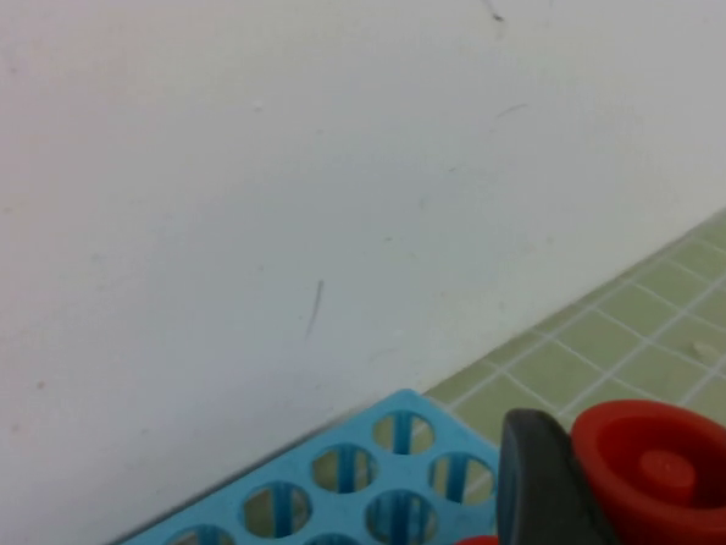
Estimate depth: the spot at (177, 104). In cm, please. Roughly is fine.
Depth: 24 cm.
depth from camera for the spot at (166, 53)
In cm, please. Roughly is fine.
Somewhere near 23 cm.
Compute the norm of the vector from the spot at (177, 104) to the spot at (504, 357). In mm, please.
It's about 281 mm.
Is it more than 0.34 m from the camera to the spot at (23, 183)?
No.
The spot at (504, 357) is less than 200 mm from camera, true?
No.
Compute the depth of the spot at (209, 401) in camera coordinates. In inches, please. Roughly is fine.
About 12 in from the camera.
